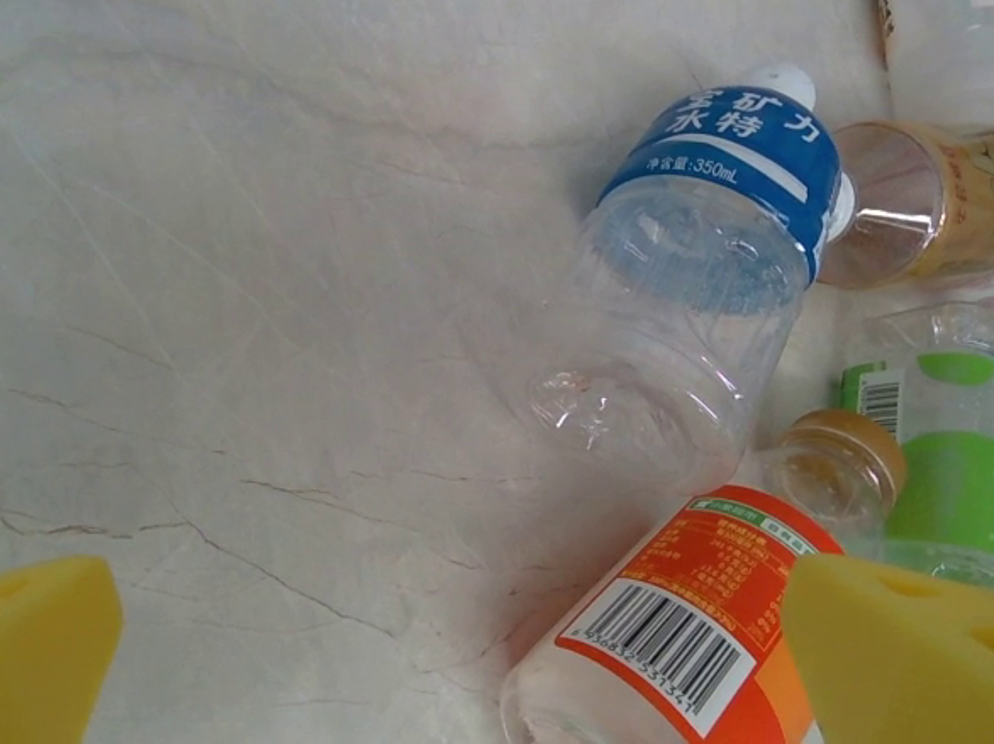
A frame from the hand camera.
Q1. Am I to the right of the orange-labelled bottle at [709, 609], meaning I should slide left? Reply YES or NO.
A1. NO.

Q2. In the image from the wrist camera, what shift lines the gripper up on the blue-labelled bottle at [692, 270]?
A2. To line the gripper up with the blue-labelled bottle at [692, 270], it should move 6.5cm to the right and 1.2cm up.

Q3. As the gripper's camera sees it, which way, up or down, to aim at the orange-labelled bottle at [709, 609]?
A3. To aim directly at the orange-labelled bottle at [709, 609], the end effector must shift, in its own camera frame, down.

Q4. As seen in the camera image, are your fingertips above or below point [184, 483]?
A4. In the camera image, the fingertips are below point [184, 483].

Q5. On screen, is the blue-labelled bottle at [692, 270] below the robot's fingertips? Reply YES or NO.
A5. NO.

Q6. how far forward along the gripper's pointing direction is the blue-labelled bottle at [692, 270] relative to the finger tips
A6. The fingertips would draw even with the blue-labelled bottle at [692, 270] after a forward move of 9.8cm.

